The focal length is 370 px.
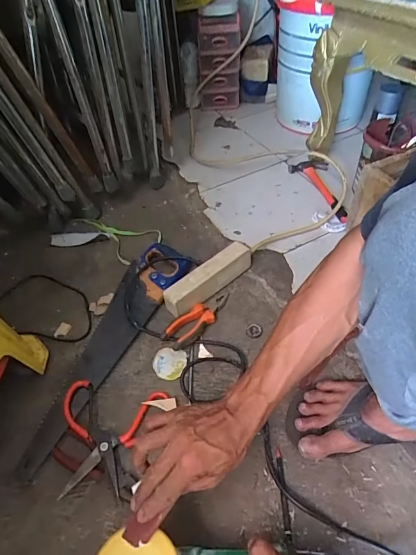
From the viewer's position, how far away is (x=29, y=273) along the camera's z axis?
0.808 m

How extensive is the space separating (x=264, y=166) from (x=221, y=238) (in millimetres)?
297

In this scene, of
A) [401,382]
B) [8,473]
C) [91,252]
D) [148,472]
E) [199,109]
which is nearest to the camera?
[401,382]

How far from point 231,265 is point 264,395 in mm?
352

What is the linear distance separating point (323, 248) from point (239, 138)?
0.532 metres

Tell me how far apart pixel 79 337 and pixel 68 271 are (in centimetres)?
16.8

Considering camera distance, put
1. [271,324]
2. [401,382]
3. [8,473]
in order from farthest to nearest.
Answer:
[271,324] → [8,473] → [401,382]

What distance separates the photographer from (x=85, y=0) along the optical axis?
0.628m

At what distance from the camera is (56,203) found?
2.754 ft

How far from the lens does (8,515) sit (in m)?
0.521

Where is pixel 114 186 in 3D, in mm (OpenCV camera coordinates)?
(-222, -216, 890)

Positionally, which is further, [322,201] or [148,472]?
[322,201]

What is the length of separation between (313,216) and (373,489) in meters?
0.554

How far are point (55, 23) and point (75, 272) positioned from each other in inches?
18.24

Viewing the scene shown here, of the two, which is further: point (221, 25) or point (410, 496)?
point (221, 25)

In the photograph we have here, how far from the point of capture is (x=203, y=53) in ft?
3.702

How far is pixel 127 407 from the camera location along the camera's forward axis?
2.008 feet

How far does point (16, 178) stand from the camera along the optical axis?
777 mm

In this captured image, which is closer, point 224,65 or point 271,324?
point 271,324

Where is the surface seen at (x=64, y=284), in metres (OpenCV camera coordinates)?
(-0.299, 0.014, 0.777)

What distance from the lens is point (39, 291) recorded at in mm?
754

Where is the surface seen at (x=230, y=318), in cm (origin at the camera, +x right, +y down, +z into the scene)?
(4.3, 7.8, 71.2)

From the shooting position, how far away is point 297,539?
1.573ft
